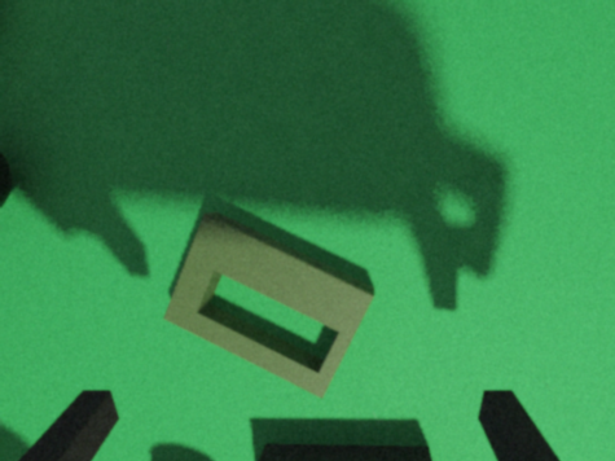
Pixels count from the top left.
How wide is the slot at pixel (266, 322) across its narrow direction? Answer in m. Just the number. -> 0.02
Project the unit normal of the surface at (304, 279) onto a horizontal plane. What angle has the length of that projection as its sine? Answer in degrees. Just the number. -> 0
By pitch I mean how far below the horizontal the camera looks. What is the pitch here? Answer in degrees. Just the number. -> 78
